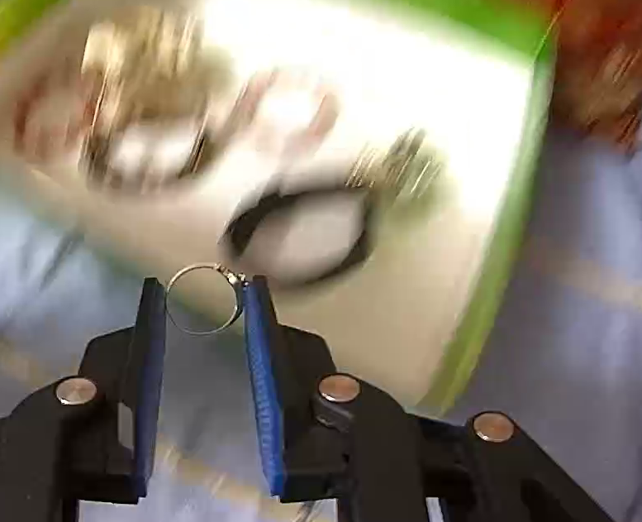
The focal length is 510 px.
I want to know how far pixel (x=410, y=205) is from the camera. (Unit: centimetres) 26.3cm
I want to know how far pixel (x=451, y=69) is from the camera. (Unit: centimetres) 28.2cm
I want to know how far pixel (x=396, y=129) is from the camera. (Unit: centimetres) 28.2cm
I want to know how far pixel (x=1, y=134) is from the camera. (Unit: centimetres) 25.1cm
